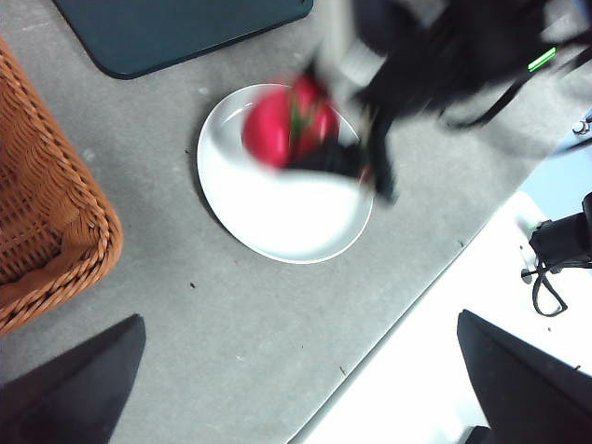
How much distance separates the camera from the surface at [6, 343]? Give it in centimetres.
The camera is 29.7 centimetres from the surface at [6, 343].
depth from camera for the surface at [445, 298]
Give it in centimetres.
The camera is 47.0 centimetres from the surface at [445, 298].
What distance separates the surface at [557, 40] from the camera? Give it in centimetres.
That's 22.9 centimetres.
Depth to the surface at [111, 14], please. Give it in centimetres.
39.0 centimetres.
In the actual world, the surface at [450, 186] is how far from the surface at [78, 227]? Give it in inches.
Roughly 16.3 inches.
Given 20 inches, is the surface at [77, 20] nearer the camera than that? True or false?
True.
